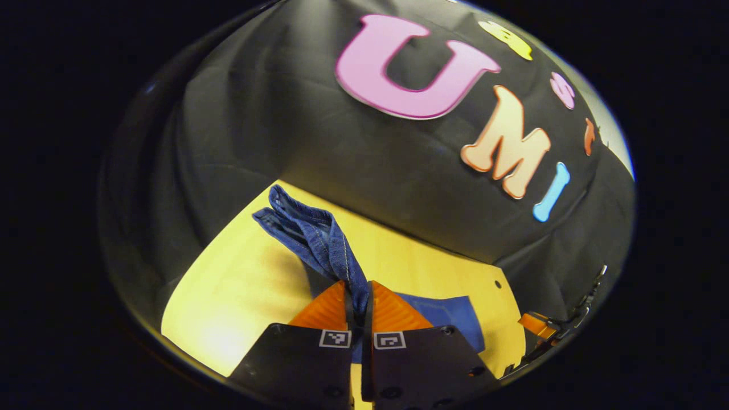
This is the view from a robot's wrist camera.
Q1. Which object lies further away from the lens, point (376, 82) or the worktop at (239, 296)?
1. the worktop at (239, 296)
2. point (376, 82)
A1. 2.

Q2. Estimate the distance from the camera to point (369, 173).
1. 5.6 centimetres
2. 44.8 centimetres
3. 22.4 centimetres
4. 11.2 centimetres
A2. 2.

Q3. Point (347, 100) and point (232, 283): which of them is farther from the lens?
1. point (347, 100)
2. point (232, 283)
A3. 1.

Q4. Work out how far point (417, 117) is from the camera's viewpoint.
1. 47.0 centimetres
2. 23.5 centimetres
3. 16.6 centimetres
4. 33.3 centimetres
A4. 4.

Q5. Quick one: depth of point (293, 96)?
1. 16.8 centimetres
2. 140.7 centimetres
3. 69.3 centimetres
4. 34.1 centimetres
A5. 4.

Q6. If I drew a straight line from point (347, 100) to the worktop at (239, 296), how long would it be?
1. 84.9 centimetres
2. 28.4 centimetres
3. 49.1 centimetres
4. 16.4 centimetres
A6. 3.

Q7. Work out how far point (310, 185) is from the camera's viewpoint.
1. 51.1 centimetres
2. 24.4 centimetres
A7. 1.

